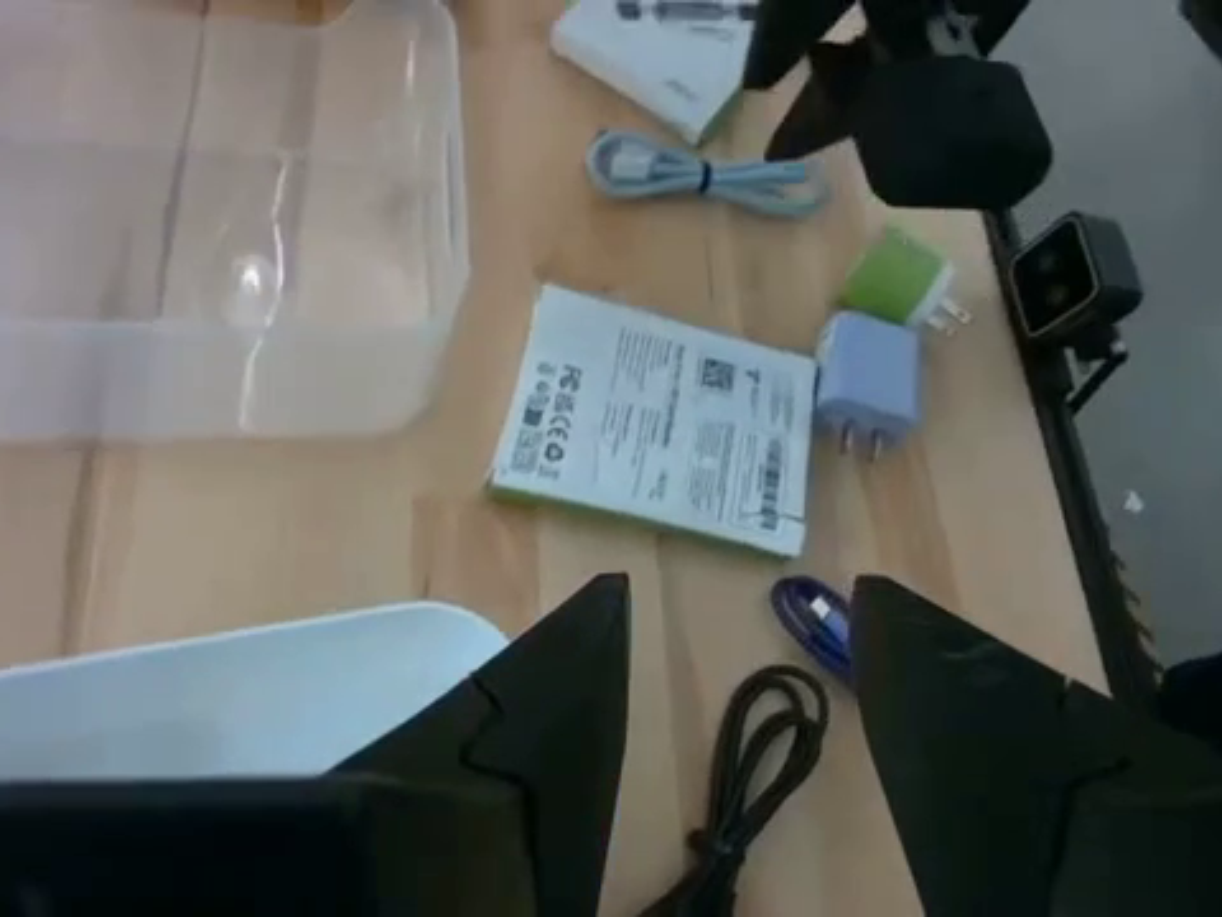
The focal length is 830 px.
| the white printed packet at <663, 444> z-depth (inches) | 12 |
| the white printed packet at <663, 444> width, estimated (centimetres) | 11 |
